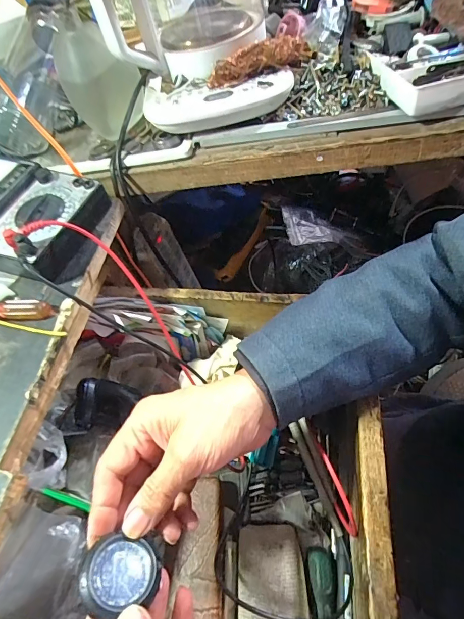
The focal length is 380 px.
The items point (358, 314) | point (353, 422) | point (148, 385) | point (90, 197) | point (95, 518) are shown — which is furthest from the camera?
point (148, 385)

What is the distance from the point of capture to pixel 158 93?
42.1 centimetres

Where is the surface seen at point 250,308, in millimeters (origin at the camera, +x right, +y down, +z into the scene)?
(21, -2, 428)

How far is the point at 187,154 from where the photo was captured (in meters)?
0.41

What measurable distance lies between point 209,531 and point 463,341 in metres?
0.29

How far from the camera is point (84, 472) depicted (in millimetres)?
416

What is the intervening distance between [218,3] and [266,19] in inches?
3.20

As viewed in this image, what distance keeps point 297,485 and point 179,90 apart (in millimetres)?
445

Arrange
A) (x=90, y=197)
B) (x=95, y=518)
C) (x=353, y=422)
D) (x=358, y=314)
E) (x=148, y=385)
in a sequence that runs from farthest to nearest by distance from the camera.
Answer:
(x=148, y=385), (x=353, y=422), (x=90, y=197), (x=358, y=314), (x=95, y=518)

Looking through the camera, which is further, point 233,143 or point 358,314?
point 233,143

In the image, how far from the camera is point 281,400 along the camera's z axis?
0.29m

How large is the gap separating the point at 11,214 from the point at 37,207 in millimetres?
28

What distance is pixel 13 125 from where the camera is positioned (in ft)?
1.45

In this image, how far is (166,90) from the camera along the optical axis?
42.0cm

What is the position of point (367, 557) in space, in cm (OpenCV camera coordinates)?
(9.9, 17.8, 28.8)

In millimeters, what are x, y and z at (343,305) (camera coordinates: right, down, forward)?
(94, -4, 321)

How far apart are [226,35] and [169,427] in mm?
426

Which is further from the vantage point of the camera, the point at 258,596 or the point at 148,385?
the point at 148,385

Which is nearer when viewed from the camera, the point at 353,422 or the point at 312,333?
the point at 312,333

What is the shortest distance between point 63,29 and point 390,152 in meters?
0.37

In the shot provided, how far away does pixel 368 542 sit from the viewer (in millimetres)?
291

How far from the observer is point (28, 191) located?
14.80 inches

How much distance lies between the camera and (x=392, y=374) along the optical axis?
32.0 cm
